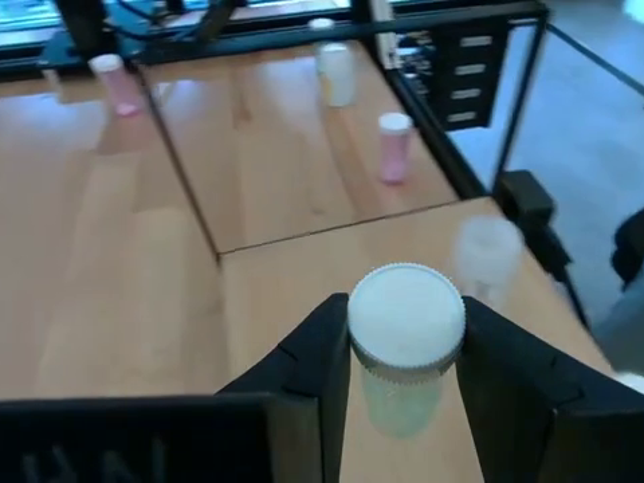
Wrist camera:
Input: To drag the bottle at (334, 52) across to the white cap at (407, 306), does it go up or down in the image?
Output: down
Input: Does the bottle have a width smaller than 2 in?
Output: Yes
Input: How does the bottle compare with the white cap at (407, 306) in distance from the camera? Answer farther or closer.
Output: farther
